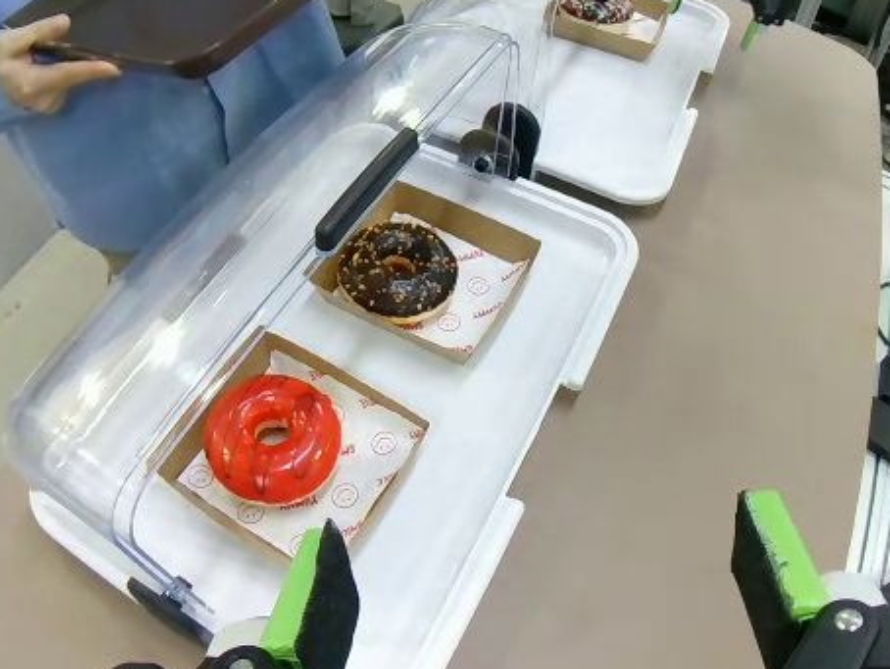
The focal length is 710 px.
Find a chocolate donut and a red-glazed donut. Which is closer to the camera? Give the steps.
Chocolate donut: at (396, 267), depth ≈ 54.3 cm
Red-glazed donut: at (279, 473), depth ≈ 42.4 cm
Depths: 42.4 < 54.3
Closer to the camera: red-glazed donut
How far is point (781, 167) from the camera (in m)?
0.727
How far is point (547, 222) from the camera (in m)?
0.612
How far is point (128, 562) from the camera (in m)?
0.391
